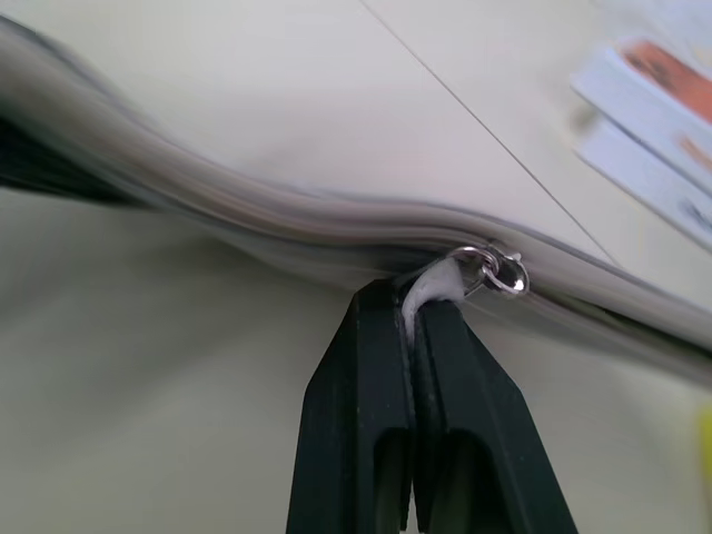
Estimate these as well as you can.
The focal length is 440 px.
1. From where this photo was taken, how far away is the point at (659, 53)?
27.2 cm
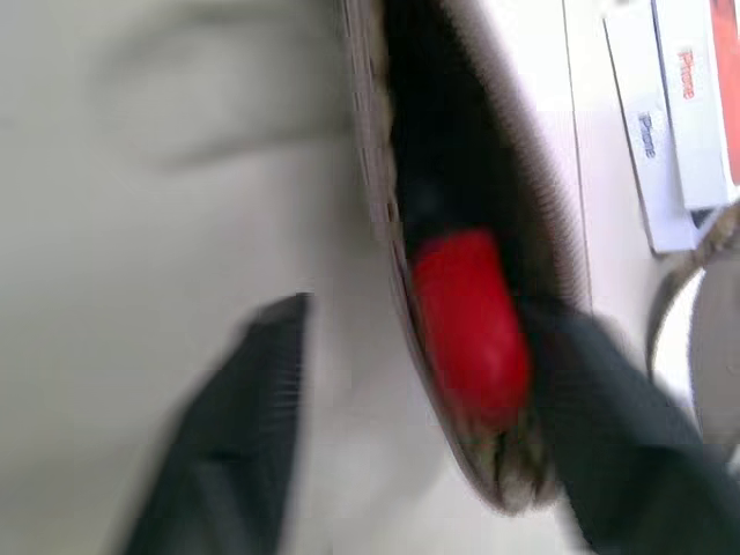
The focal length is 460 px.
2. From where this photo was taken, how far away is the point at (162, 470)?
6.0 cm
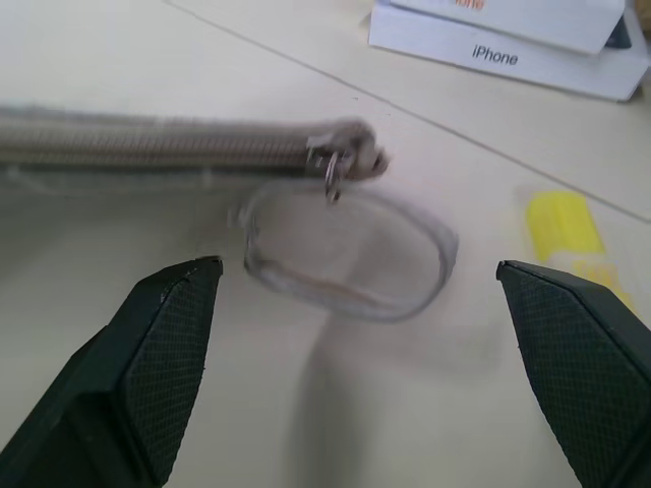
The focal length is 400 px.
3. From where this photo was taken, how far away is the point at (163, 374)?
6.6 cm
